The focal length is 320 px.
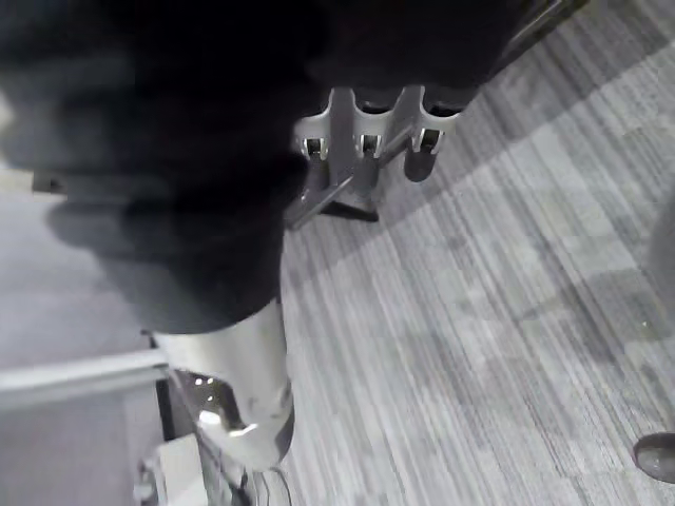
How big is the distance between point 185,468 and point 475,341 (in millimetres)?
1127

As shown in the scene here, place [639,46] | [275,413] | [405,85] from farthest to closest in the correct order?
[639,46] → [275,413] → [405,85]

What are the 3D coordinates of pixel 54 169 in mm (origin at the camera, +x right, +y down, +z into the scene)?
(-39, -13, 45)

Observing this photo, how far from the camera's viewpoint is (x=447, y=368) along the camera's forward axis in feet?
2.117

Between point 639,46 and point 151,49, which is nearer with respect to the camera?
point 151,49

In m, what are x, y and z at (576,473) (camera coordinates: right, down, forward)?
(0.391, 0.333, 0.488)

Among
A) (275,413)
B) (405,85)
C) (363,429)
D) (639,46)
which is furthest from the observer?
(363,429)

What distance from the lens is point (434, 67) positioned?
0.062 meters

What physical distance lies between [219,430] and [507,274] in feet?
2.020

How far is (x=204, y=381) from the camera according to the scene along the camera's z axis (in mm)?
70

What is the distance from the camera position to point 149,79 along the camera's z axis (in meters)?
0.041

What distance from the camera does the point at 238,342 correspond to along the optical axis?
6.9 cm

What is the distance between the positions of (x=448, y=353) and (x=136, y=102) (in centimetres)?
69.4

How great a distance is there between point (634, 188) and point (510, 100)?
0.253m

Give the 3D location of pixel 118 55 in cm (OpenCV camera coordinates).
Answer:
(-2.6, -2.5, 3.9)

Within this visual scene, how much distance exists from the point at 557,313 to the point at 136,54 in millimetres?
647

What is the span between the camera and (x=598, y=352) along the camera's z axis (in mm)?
492

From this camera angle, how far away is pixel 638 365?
0.460 metres

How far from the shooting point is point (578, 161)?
517mm

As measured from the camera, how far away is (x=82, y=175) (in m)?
0.045

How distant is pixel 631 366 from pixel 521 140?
405mm

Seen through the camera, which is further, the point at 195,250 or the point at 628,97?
the point at 628,97

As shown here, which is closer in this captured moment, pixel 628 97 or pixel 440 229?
pixel 628 97
